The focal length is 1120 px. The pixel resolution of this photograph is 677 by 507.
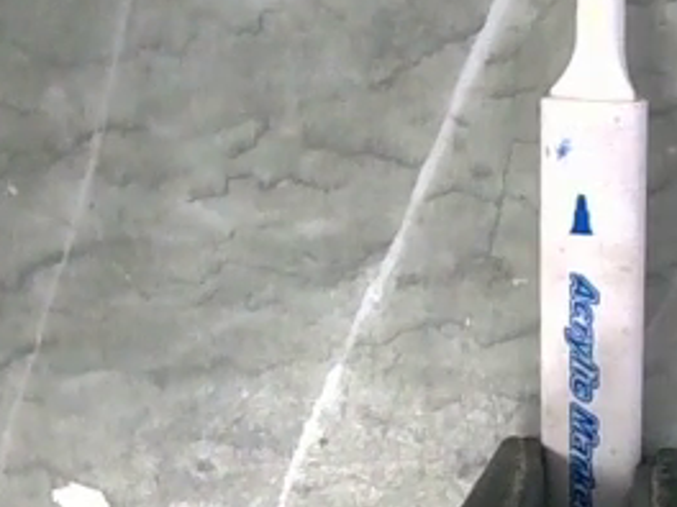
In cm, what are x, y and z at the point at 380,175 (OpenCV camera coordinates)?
(0.6, -1.0, 14.7)

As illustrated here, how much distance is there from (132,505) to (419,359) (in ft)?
0.161

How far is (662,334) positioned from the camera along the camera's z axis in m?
0.140

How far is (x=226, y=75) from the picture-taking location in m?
0.150

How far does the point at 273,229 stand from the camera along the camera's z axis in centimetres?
15.4

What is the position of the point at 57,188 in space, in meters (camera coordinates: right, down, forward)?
(-0.035, -0.008, 0.162)

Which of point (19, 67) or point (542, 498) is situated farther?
point (19, 67)

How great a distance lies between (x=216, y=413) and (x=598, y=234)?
61 millimetres

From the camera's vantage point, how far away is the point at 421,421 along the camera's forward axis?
0.504ft

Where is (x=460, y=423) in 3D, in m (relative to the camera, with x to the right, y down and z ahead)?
(0.016, 0.023, 0.152)

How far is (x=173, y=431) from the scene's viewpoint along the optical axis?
16.6 centimetres

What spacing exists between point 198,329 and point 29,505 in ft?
0.130

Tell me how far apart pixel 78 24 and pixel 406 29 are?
0.137ft

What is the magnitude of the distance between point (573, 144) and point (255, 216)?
0.045 meters

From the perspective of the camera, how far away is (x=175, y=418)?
0.165 metres

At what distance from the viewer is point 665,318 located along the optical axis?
0.458 feet

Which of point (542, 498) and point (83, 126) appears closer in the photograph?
point (542, 498)

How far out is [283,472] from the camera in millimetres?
162

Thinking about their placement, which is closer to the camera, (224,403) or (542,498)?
(542,498)

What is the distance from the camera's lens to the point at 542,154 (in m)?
0.135

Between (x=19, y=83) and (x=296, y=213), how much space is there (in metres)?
0.038
